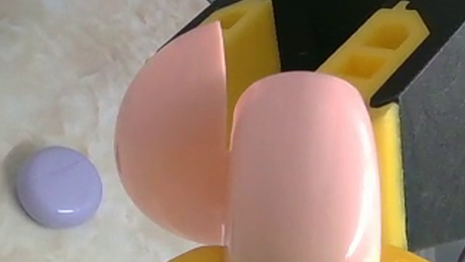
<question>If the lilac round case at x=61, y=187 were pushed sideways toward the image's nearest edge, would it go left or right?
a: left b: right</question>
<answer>a: left</answer>
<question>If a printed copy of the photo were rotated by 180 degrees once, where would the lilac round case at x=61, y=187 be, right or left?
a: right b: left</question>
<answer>a: right</answer>
